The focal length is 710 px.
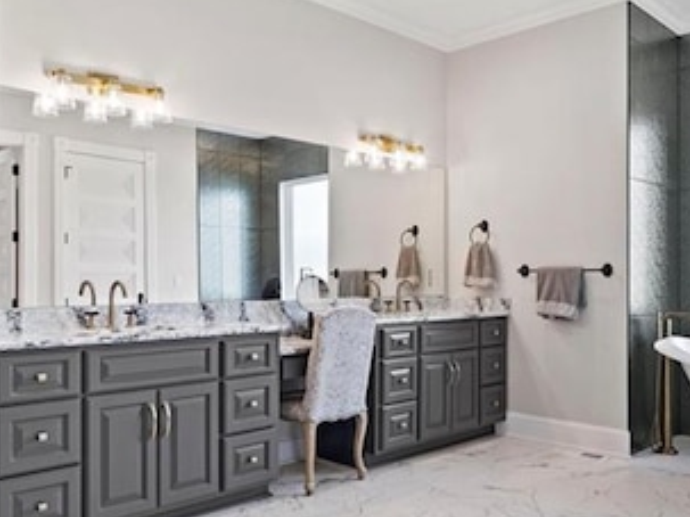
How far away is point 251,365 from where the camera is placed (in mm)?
3202

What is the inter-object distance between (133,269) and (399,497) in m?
1.68

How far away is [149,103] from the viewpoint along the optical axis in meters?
3.47

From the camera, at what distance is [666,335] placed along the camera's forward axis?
444cm

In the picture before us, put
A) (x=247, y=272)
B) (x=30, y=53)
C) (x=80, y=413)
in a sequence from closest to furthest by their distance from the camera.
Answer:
1. (x=80, y=413)
2. (x=30, y=53)
3. (x=247, y=272)

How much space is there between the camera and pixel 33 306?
3.04m

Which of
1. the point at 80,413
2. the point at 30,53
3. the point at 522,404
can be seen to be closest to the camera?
the point at 80,413

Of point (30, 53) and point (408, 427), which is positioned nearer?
point (30, 53)

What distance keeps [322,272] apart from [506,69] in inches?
74.1

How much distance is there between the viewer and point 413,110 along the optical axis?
4.95m

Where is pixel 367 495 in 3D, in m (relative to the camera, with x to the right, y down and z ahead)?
(0.11, 1.16, 3.43)

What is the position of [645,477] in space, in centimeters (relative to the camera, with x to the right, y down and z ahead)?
(159, 116, 375)

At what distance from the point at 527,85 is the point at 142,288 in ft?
9.25

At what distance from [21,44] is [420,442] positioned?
288 centimetres

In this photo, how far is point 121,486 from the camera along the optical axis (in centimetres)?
273

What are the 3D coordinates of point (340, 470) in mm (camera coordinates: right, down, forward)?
(-25, 1162, 3851)

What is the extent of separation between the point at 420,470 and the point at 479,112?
249cm

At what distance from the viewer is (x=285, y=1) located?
4.18 m

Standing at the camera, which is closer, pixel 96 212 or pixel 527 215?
pixel 96 212

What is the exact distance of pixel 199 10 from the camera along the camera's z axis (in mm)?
3738

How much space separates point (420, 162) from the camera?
4.92m

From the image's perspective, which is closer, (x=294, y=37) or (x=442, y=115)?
(x=294, y=37)

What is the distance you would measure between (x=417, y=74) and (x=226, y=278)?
216 cm
